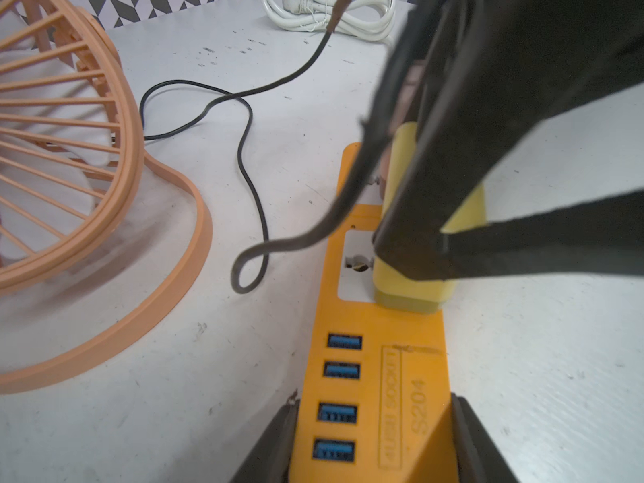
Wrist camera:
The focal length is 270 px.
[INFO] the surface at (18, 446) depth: 0.116 meters
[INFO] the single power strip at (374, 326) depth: 0.098 meters
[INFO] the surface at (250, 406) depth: 0.120 meters
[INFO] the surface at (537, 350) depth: 0.124 meters
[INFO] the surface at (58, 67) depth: 0.138 meters
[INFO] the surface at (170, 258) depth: 0.172 meters
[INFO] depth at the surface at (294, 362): 0.129 meters
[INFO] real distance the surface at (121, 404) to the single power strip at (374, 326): 0.120 meters
